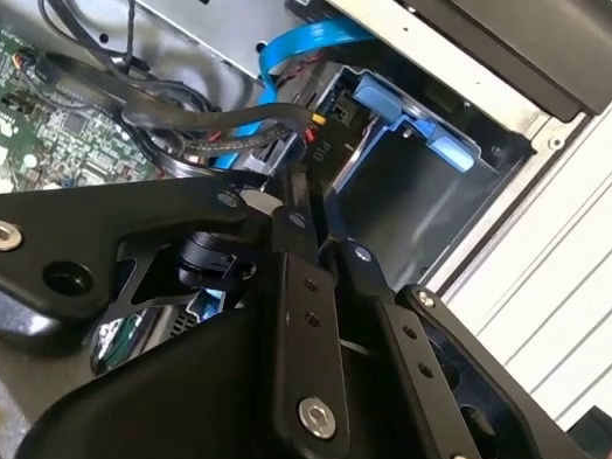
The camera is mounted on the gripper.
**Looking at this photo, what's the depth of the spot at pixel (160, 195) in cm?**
9.9 centimeters

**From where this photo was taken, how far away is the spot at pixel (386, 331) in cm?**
9.4 centimeters

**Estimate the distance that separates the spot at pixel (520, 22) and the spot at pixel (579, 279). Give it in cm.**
29.4 centimeters

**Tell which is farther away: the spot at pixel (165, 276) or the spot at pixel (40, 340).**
the spot at pixel (165, 276)

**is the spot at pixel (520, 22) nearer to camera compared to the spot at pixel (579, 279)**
yes

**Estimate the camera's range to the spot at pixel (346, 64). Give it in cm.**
15.1 centimeters

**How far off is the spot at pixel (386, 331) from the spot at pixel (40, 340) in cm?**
6.1 centimeters

